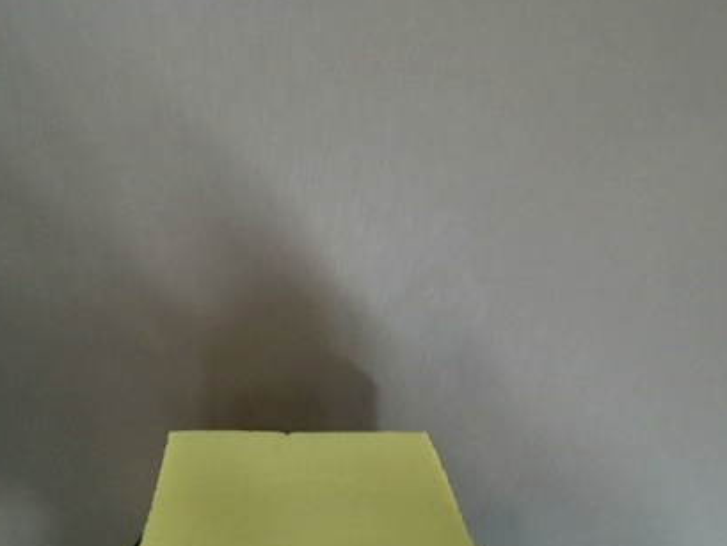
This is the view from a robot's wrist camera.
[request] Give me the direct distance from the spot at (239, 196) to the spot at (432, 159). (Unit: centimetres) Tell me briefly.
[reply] It's about 4.8cm.
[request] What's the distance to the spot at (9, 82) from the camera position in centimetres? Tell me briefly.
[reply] The camera is 14.1cm from the spot at (9, 82).
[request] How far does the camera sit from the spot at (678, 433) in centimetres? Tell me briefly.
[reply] It's roughly 21.5cm from the lens.
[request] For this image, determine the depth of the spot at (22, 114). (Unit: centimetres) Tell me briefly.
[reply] 14.3cm from the camera.
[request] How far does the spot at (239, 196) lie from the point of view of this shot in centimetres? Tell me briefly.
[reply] Its depth is about 16.0cm.
